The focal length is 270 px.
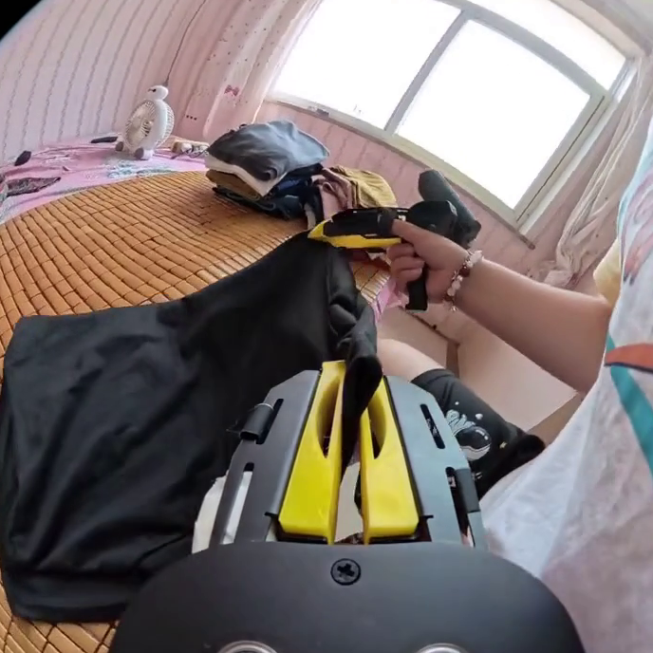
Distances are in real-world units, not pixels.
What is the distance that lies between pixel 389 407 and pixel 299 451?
36mm

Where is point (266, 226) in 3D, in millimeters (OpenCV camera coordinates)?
(-167, -275, 708)

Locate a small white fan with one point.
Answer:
[149, 118]

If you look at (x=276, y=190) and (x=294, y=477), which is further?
(x=276, y=190)

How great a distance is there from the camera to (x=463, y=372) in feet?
5.324

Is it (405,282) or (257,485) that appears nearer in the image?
(257,485)

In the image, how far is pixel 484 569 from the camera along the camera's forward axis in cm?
3.4

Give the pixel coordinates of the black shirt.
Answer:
[135, 401]

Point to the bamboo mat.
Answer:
(40, 249)

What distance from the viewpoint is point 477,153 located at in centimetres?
138.0

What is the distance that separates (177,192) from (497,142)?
71.30 inches

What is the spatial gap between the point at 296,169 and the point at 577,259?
162.8 cm

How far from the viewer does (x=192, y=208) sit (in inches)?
25.43

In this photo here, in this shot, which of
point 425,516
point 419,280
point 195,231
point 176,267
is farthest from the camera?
point 195,231

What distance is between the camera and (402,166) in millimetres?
1470

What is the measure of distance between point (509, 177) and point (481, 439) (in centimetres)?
190.6

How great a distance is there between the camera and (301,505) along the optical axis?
0.194 feet

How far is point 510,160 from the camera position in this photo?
131.7 cm

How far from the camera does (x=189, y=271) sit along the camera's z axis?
0.445 metres

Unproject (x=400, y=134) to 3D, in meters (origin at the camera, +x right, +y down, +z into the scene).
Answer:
(0.443, -1.297, 1.502)
